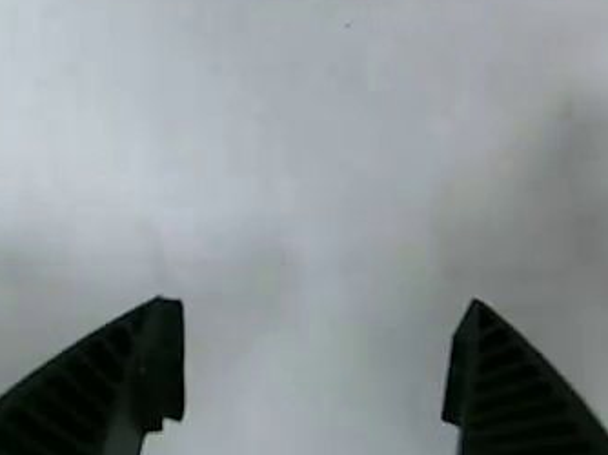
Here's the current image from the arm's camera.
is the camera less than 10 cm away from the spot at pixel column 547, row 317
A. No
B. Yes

A

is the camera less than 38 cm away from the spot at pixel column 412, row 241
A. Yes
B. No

A

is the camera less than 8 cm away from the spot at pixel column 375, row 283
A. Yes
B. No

B

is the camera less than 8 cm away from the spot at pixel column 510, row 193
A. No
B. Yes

A

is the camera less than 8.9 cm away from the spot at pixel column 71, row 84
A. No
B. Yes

A

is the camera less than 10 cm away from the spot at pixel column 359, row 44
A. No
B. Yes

A

